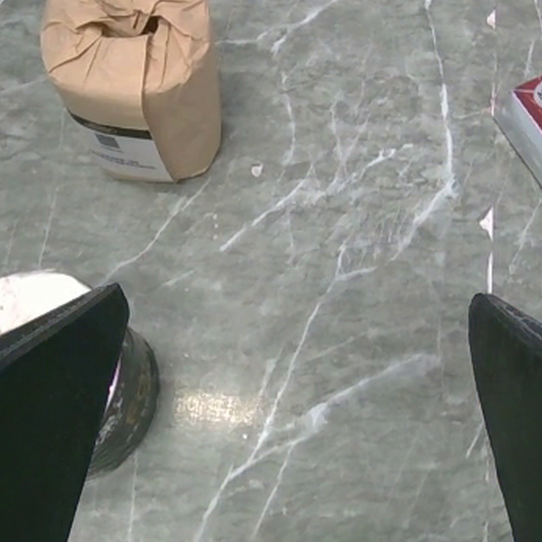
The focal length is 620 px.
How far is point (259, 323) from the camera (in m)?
0.414
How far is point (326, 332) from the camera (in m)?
0.415
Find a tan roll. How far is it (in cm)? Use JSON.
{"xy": [127, 32], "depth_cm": 36.9}
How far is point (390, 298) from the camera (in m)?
0.428
